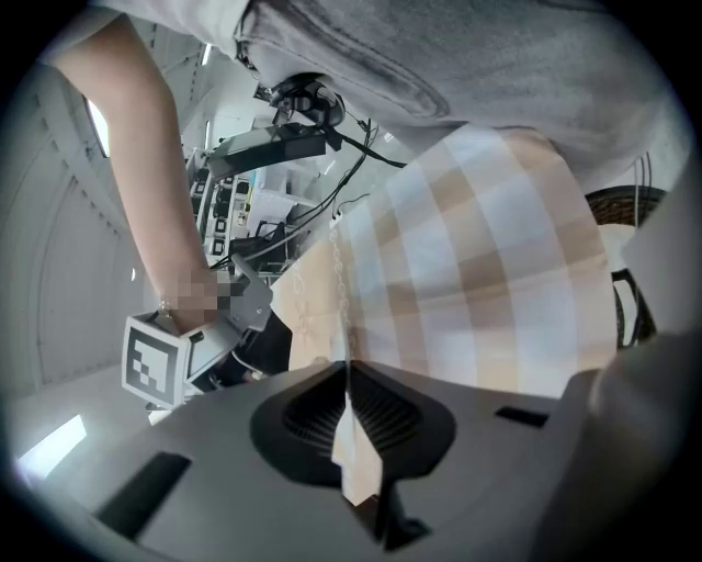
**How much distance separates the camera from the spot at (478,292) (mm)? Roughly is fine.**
100mm

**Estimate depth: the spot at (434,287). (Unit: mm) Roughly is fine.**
128mm

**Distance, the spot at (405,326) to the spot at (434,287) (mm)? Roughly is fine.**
47mm

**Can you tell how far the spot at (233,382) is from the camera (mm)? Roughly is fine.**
123mm

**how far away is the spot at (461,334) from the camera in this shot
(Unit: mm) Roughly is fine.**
108mm

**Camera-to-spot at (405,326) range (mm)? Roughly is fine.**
149mm

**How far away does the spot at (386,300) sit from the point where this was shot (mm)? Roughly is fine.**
168mm

